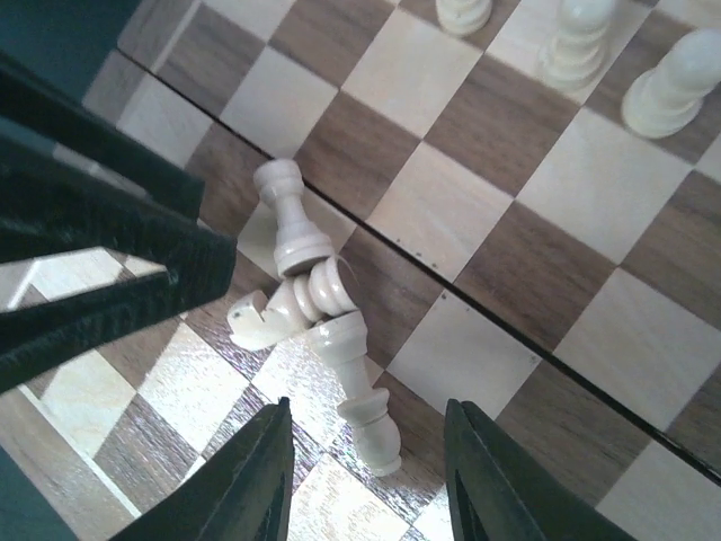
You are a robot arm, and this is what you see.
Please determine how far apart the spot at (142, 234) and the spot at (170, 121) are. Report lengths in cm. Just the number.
7.9

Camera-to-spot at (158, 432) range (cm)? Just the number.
14.3

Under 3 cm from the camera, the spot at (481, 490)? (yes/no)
No.

